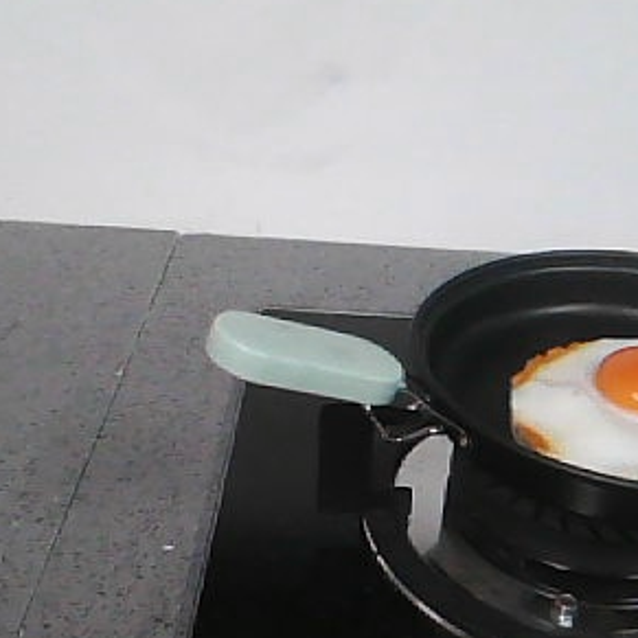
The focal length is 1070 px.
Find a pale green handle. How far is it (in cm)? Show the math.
Position in the image: (266, 349)
Endpoints: (209, 338), (404, 380)
Span in pixels = √((404 − 209)² + (380 − 338)²) = 199 px
True span ≈ 6.4 cm
Depth = focal length × true span / span in pixels = 1070 × 6.4 / 199 = 34.4 cm
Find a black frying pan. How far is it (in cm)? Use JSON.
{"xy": [520, 305], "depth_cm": 45.5}
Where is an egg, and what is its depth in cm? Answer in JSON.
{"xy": [636, 408], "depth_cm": 37.8}
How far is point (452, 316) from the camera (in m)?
0.425
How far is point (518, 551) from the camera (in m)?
0.388
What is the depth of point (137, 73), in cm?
61.4
